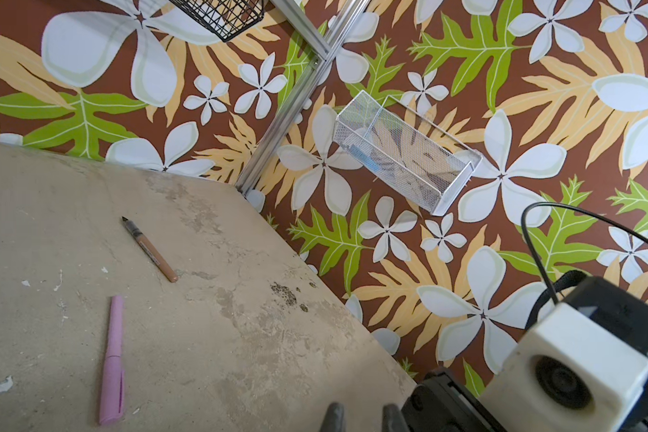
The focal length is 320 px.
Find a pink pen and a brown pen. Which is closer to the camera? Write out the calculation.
Pink pen: pixel (113, 372), depth ≈ 28.4 cm
Brown pen: pixel (144, 244), depth ≈ 43.3 cm
Depths: 28.4 < 43.3
Closer to the camera: pink pen
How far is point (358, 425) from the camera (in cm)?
45.7
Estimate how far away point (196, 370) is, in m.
0.353
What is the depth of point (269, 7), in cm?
60.3
